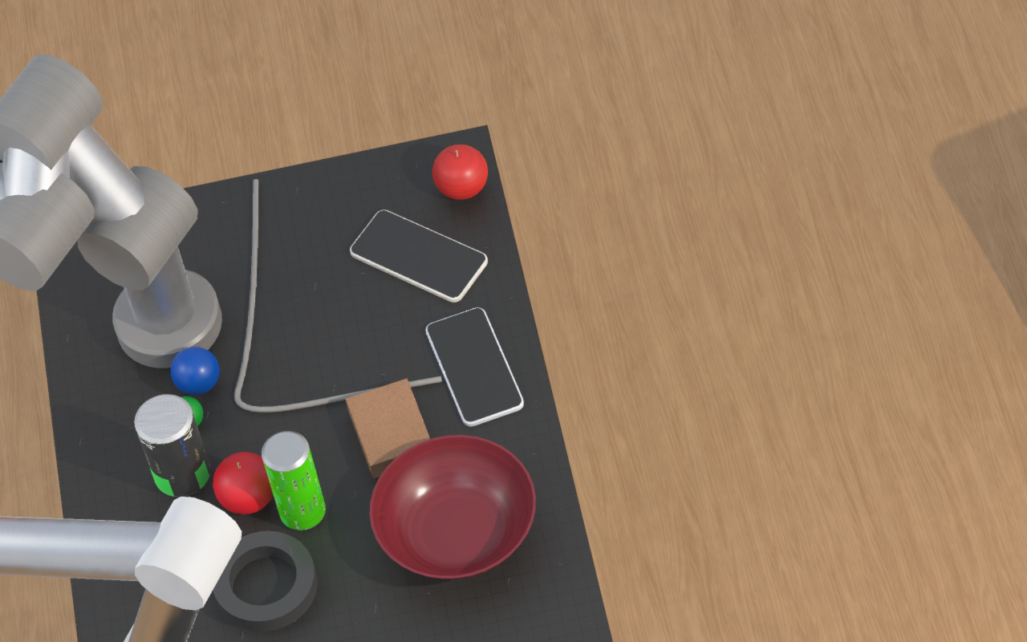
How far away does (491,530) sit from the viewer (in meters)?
3.23

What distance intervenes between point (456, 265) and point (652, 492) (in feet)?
3.06

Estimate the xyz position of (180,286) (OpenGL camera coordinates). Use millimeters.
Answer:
(-387, 40, -3346)

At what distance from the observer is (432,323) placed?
339.9 cm

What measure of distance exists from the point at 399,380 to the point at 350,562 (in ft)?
0.76

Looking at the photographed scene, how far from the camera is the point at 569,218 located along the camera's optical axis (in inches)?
180.30

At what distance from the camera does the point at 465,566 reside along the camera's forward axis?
10.508 feet

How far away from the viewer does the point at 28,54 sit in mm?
4884

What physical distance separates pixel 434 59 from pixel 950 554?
1257mm

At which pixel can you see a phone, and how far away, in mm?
[419,255], 3457 mm

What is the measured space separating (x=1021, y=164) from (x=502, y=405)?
1.52 m

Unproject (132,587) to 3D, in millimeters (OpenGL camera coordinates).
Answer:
(-429, -300, -3237)

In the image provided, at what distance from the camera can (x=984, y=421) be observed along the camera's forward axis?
14.080ft

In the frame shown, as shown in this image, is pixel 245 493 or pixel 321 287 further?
pixel 321 287

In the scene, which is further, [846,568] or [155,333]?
[846,568]

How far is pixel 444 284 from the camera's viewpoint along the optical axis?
342.9 cm

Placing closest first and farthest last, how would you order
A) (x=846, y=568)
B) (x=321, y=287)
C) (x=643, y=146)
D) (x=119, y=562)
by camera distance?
(x=119, y=562) → (x=321, y=287) → (x=846, y=568) → (x=643, y=146)

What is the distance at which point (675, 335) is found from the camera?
4.43 metres
